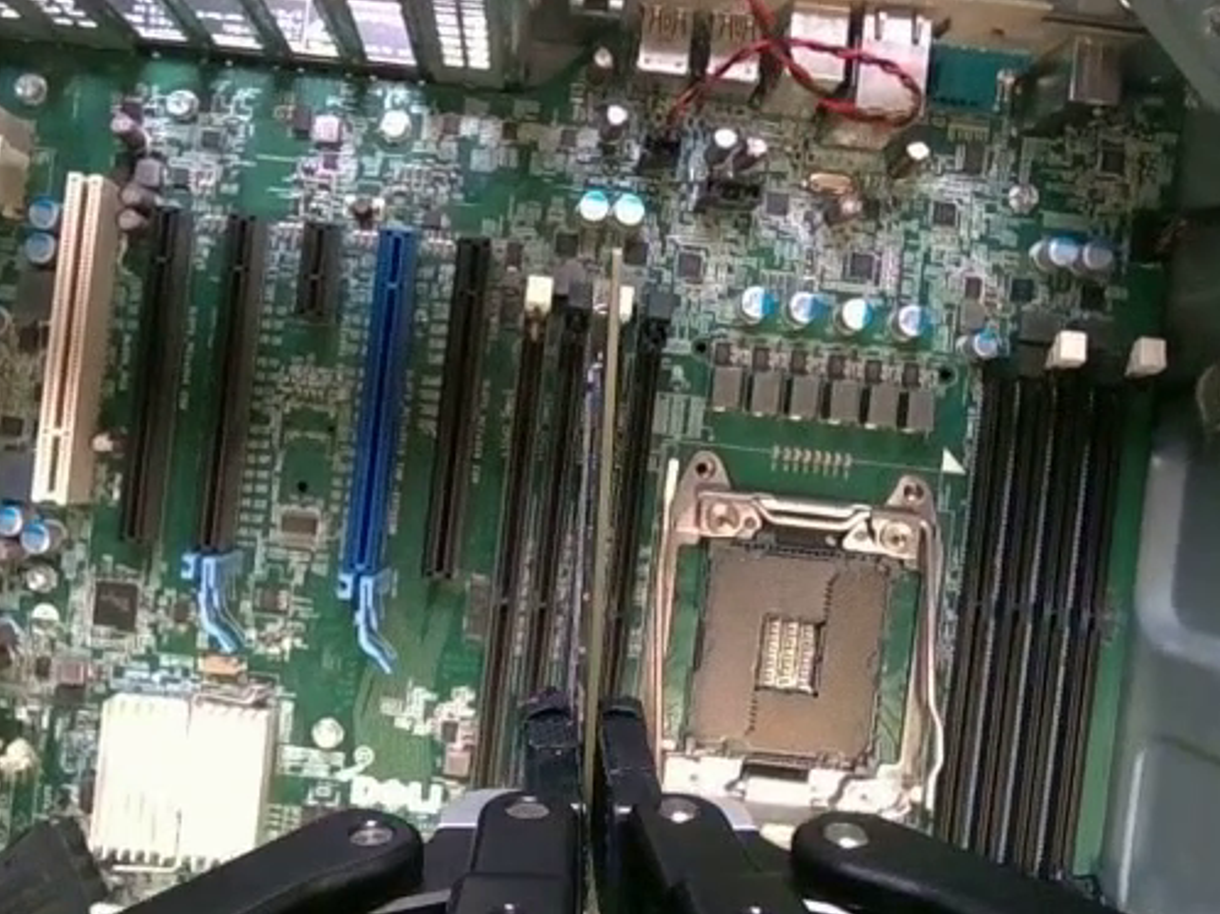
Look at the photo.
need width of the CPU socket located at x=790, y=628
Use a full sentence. The breadth of the CPU socket located at x=790, y=628 is about 0.078 metres.
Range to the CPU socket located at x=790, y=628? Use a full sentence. The CPU socket located at x=790, y=628 lies at roughly 0.257 metres from the camera.
